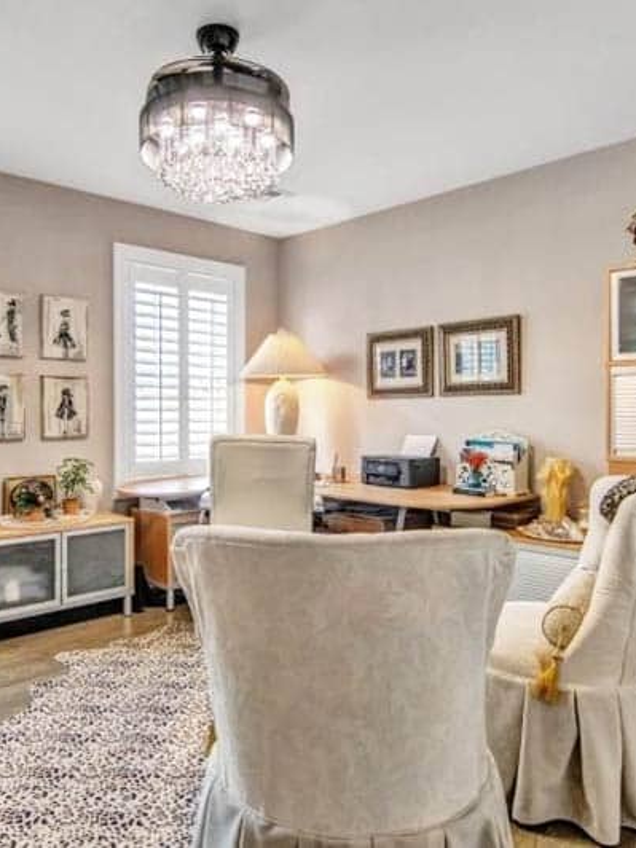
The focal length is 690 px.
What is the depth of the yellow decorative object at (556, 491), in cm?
344.5
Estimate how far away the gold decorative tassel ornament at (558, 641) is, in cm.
200.2
